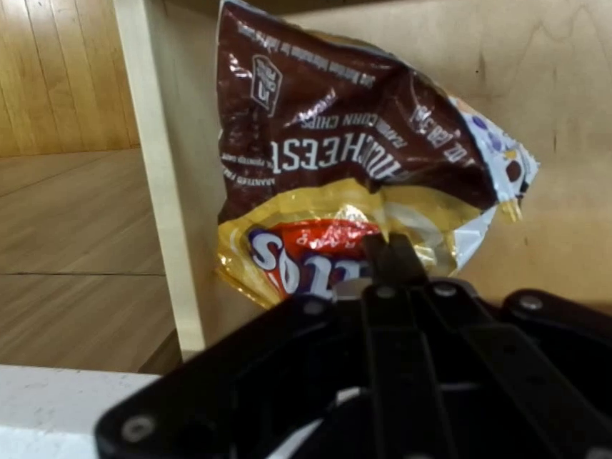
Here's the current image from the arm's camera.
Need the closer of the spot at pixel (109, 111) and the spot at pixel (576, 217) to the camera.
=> Should be the spot at pixel (576, 217).
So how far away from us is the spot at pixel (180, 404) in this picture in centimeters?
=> That's 9.1 centimetres.
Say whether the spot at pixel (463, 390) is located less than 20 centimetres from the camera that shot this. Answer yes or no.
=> yes
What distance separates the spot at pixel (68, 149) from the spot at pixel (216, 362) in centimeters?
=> That's roughly 113.2 centimetres.
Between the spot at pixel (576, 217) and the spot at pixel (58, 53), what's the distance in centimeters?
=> Close to 106.9 centimetres.
